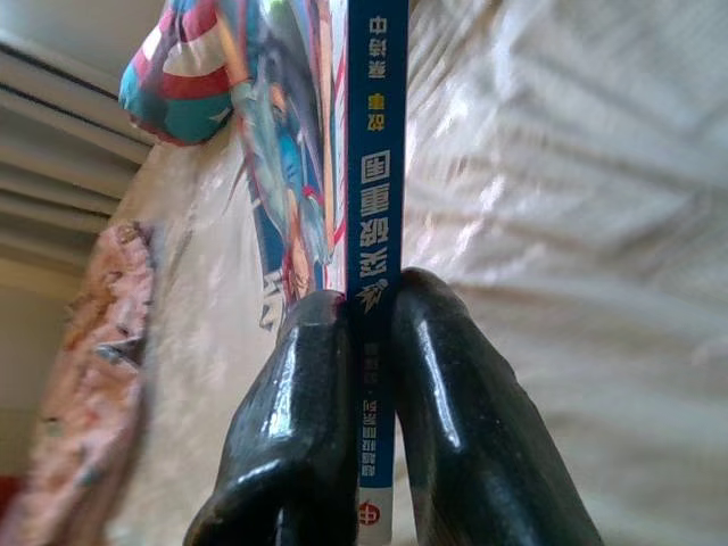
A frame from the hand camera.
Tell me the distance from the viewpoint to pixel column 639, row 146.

24.9 cm.

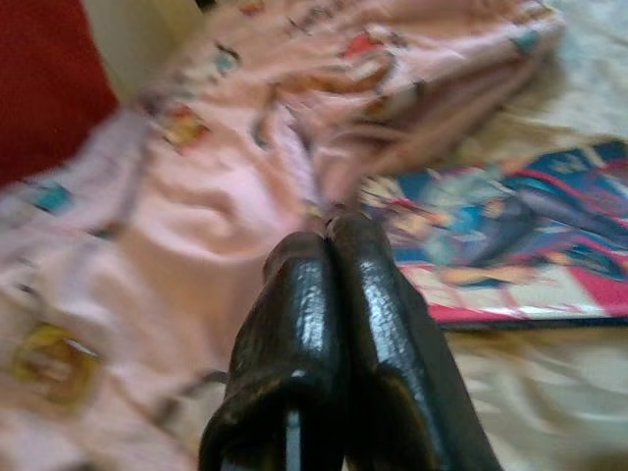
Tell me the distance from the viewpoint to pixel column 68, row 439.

26.2 cm.

